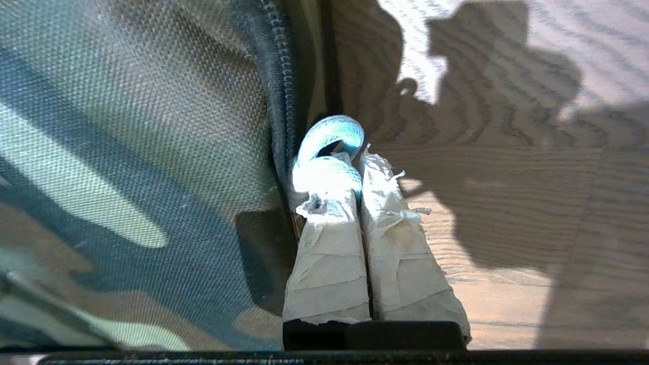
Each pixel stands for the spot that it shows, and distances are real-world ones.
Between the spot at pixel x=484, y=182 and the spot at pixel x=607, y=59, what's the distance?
Roughly 4.2 inches
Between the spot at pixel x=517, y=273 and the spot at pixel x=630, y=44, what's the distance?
Roughly 7.2 inches
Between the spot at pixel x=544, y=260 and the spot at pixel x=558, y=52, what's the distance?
Roughly 6.4 inches
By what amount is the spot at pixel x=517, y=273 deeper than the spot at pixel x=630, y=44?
Roughly 3.3 inches
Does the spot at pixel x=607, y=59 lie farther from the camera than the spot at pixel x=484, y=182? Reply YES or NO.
NO
